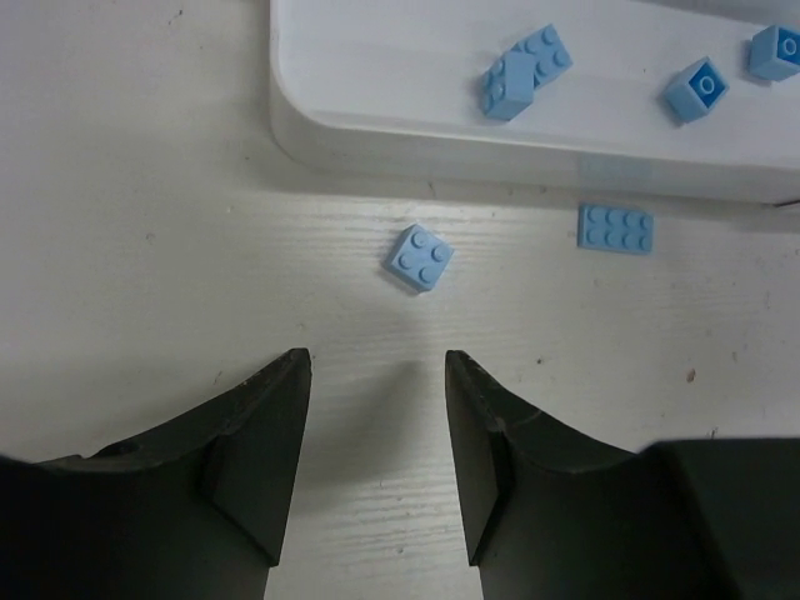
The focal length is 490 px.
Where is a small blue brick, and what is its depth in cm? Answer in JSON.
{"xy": [613, 230], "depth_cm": 18.3}
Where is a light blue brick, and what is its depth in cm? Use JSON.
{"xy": [695, 90], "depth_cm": 18.1}
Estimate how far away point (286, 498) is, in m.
0.119
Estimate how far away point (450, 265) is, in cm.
16.7
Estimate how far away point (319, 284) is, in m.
0.154
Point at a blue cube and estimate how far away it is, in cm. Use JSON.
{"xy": [506, 88], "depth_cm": 15.3}
